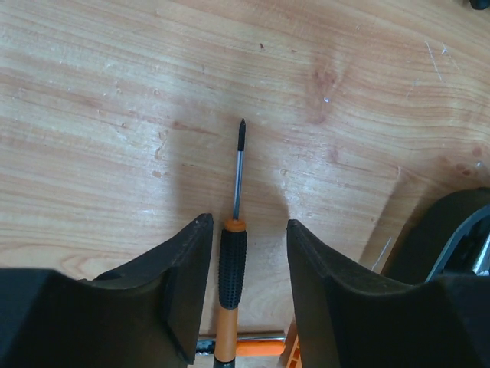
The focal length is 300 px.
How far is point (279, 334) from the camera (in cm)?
17.7
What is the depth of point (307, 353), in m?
0.10
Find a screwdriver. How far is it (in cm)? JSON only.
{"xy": [233, 234], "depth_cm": 14.8}
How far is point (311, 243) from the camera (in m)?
0.11
